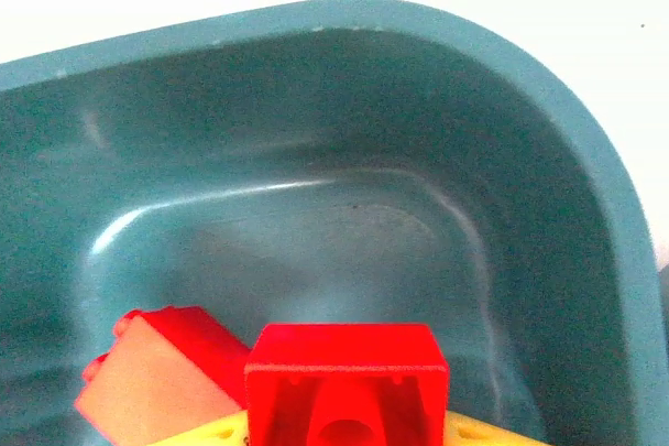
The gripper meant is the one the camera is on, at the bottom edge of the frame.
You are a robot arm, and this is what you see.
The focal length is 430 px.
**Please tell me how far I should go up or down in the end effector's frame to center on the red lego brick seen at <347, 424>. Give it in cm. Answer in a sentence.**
The up/down move of the end effector in its own frame that lines it up with the red lego brick seen at <347, 424> is 1.7 cm up.

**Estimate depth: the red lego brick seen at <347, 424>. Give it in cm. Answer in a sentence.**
The depth of the red lego brick seen at <347, 424> is 7.3 cm.

